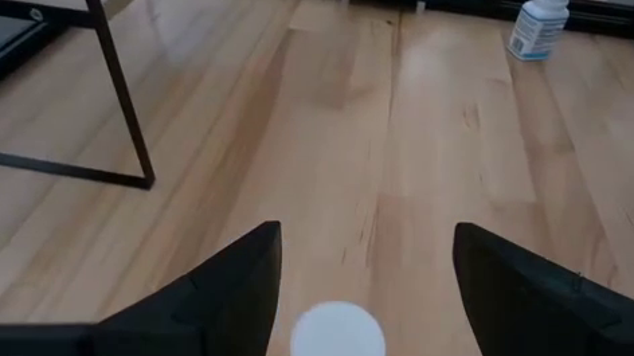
depth reading for the spot at pixel (341, 126)	0.42 m.
the spot at pixel (423, 198) to the spot at pixel (341, 126) dist	0.11 m.
the spot at pixel (97, 0) depth (from camera)	0.25 m.
estimated depth of the spot at pixel (418, 284)	0.30 m.
camera range to the spot at pixel (423, 198)	0.36 m.
Euclidean distance the spot at pixel (418, 284) to the spot at pixel (331, 30)	0.37 m.
nearer item, the spot at pixel (26, 226) vs the spot at pixel (186, 38)	The spot at pixel (26, 226).
distance from camera to the spot at pixel (331, 30)	0.55 m.
